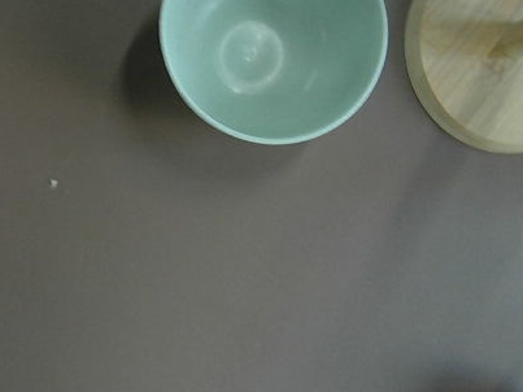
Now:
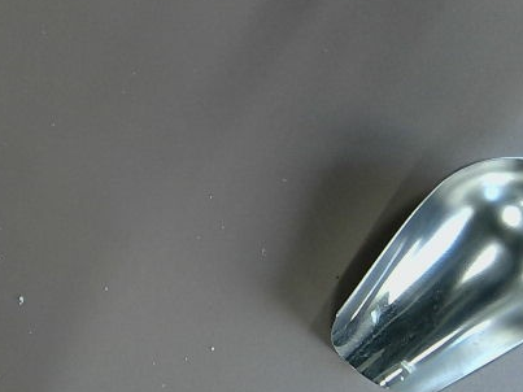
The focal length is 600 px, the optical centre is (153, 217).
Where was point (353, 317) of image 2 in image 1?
out of view
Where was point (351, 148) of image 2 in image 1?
[439, 387]
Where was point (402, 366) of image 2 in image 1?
out of view
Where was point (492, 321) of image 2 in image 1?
out of view
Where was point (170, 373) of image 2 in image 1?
out of view
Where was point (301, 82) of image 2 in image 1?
[396, 337]
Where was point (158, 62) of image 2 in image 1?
[278, 332]
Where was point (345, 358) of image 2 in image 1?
out of view
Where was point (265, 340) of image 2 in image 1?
out of view
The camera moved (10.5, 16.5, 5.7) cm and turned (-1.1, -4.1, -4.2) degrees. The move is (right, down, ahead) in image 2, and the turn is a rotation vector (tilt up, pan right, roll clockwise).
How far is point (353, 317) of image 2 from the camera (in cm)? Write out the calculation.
Match in image 1: out of view, so can't triangulate
Depth by eye ~ 33.3 cm
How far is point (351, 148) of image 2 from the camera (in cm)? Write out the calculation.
Match in image 1: (439, 387)
Lens distortion: small
Without the rotation = (439, 387) rotated by (1.1, 4.1, 4.2) degrees = (478, 403)
Disparity in y = 403 - 148 = 255 px
Pixels from centre = 403 - 217 = 186 px
Depth = (focal length * move down - pixels from centre * move ahead) / disparity = (600 * 16.5 - 186 * 5.7) / 255 = (9900 - 1060.2) / 255 = 8839.8 / 255 = 34.7 cm
